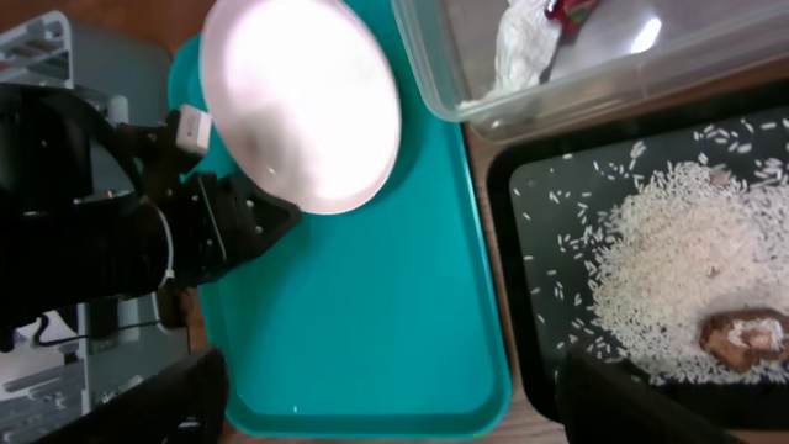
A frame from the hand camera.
Measure the sideways offset of the black tray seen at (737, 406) from the jaws.
A) 21.7 centimeters right
B) 21.7 centimeters left
Answer:
A
How far is the black tray beyond where the jaws currently end, along the gripper axis?
A) 10.8 centimeters
B) 16.7 centimeters
C) 6.9 centimeters
Answer:
A
How much do I need to move up or down, in my own frame, to center the gripper on the black tray?
A) 13.8 centimeters down
B) 13.8 centimeters up
Answer:
A
